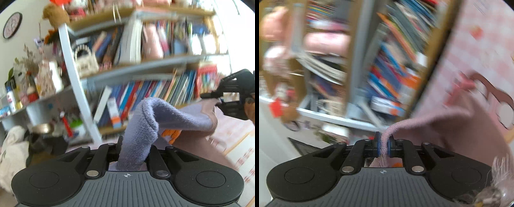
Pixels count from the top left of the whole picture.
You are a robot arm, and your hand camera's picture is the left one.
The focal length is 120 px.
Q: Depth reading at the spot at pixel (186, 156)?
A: Approximately 7.5cm.
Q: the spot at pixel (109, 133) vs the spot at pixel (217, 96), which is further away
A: The spot at pixel (109, 133).
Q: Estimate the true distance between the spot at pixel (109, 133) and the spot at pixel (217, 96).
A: Approximately 56.4cm.
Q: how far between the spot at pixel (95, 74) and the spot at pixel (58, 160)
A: Approximately 48.7cm.
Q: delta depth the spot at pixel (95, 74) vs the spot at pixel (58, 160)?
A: Approximately 43.6cm.
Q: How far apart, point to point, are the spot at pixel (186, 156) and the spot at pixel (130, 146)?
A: Approximately 4.3cm.
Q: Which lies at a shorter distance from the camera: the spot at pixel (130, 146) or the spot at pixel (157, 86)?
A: The spot at pixel (130, 146).
